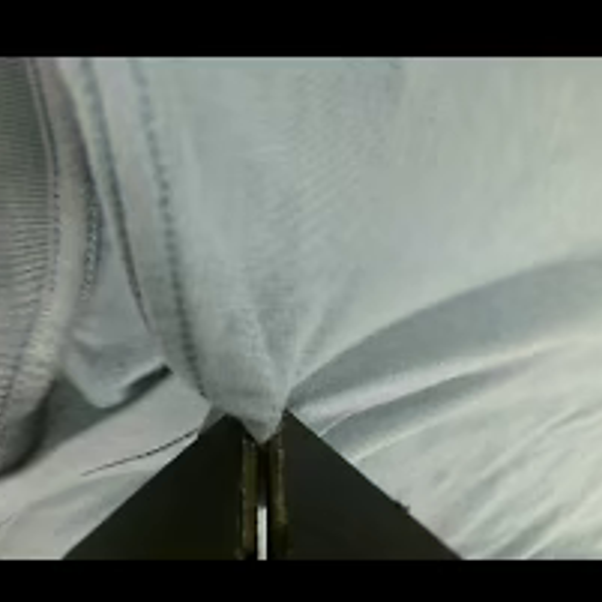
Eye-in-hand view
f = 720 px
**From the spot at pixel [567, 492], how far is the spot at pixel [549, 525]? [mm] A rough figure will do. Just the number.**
24

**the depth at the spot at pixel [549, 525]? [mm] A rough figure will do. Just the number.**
369

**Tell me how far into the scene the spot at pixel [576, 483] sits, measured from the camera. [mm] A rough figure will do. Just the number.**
356

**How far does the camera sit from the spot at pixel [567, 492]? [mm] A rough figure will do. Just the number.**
358

